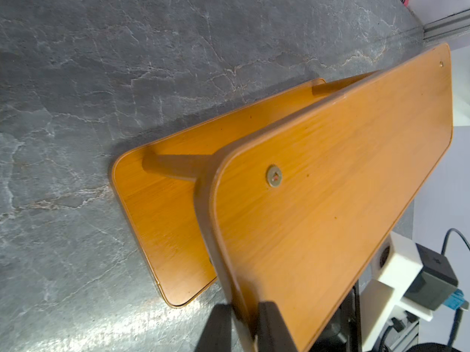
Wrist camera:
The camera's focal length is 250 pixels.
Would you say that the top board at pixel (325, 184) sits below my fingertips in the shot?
No.
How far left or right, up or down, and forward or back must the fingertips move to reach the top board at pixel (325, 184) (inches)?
1.6 inches right; 1.2 inches up; 1.6 inches forward.
